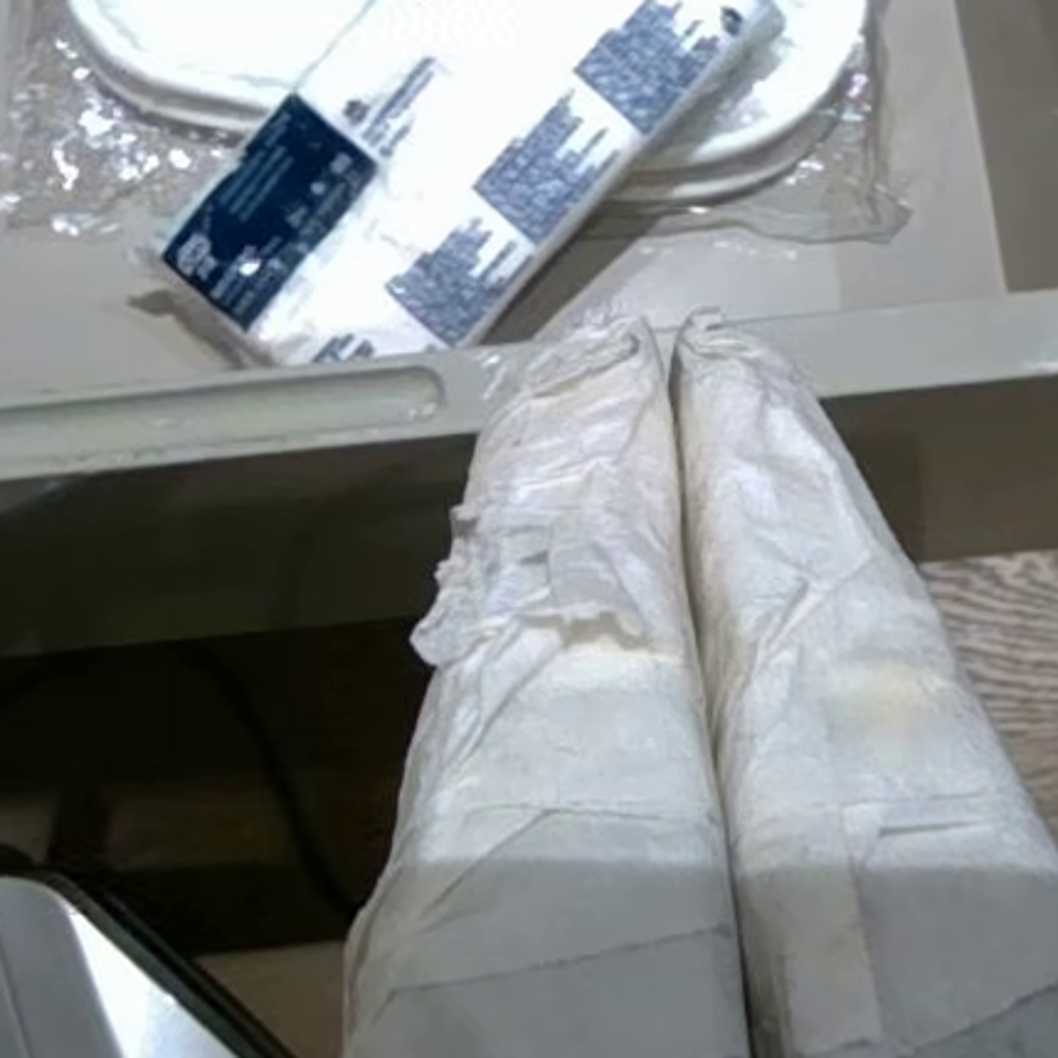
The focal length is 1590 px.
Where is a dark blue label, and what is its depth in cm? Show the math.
Location: (294, 181)
Opposite edges: (203, 292), (337, 128)
Span in pixels = sqrt((337 - 203)**2 + (292 - 128)**2) = 212 px
Physical span ~ 6.5 cm
Depth = focal length * physical span / span in pixels = 1590 * 6.5 / 212 = 48.8 cm
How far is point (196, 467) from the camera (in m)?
0.304
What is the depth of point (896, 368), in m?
0.301
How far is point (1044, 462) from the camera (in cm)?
36.4
